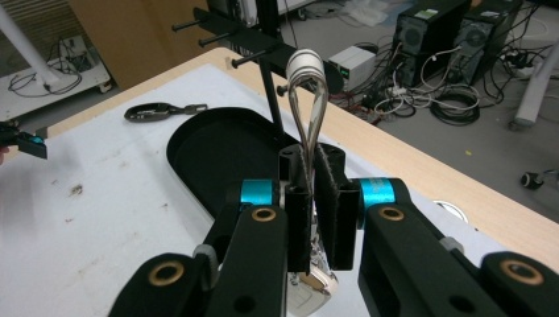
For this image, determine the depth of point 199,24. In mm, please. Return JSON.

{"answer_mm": 356}

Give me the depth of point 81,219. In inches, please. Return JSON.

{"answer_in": 15.3}

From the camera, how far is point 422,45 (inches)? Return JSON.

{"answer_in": 53.5}

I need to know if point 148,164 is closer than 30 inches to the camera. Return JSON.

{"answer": true}

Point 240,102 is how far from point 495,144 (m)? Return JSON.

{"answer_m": 1.182}

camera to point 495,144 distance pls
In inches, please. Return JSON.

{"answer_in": 47.0}

